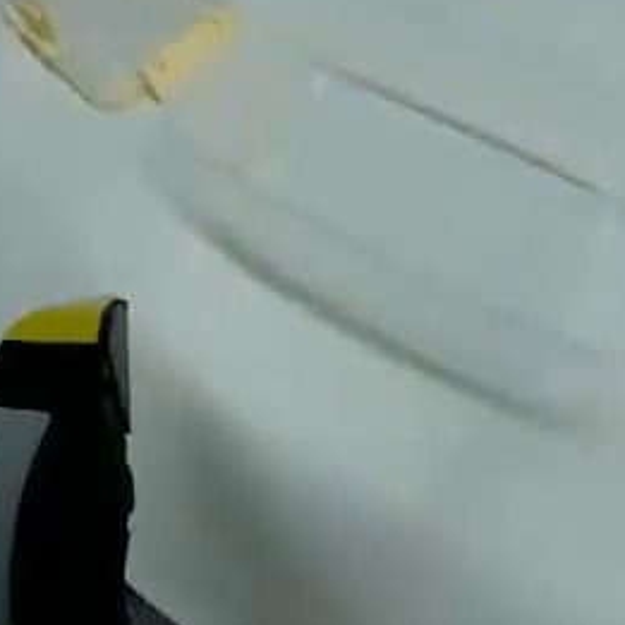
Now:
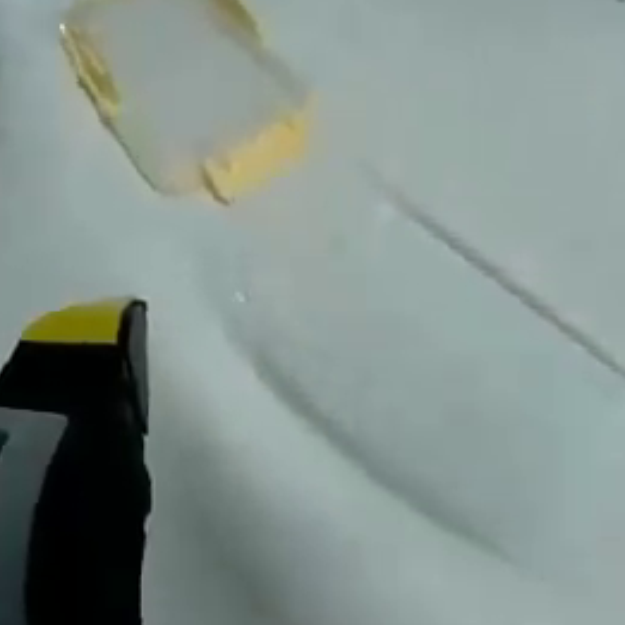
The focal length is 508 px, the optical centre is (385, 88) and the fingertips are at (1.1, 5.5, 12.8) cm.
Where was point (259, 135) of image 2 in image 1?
[185, 35]
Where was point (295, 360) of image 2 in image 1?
[245, 218]
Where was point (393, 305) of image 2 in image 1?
[342, 159]
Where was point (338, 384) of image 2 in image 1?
[294, 236]
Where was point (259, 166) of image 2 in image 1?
[189, 60]
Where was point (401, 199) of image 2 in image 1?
[338, 71]
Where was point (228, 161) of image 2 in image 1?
[162, 63]
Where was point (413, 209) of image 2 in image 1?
[353, 77]
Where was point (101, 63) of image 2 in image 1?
[38, 8]
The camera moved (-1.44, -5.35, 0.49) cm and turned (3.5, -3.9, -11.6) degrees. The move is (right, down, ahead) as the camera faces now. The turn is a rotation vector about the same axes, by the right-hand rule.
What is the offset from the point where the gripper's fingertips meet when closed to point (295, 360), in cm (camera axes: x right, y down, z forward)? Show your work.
Same point in image 1: (245, 218)
Lens distortion: too large to triangulate
Depth ≈ 18.3 cm
Right of the camera ≈ -3.6 cm
Down from the camera ≈ 11.1 cm
From the fingertips = (right, down, depth) − fingertips = (-3.6, 11.1, 18.3) − (1.1, 5.5, 12.8) = (-4.7, 5.6, 5.5) cm
Would the fingertips close on that exact spot? no
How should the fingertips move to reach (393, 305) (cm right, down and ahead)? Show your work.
Same point in image 1: (342, 159)
Lens distortion: too large to triangulate
Depth ≈ 21.0 cm
Right of the camera ≈ 0.4 cm
Down from the camera ≈ 9.6 cm
From the fingertips = (right, down, depth) − fingertips = (0.4, 9.6, 21.0) − (1.1, 5.5, 12.8) = (-0.7, 4.1, 8.2) cm
Would the fingertips close on that exact spot? no
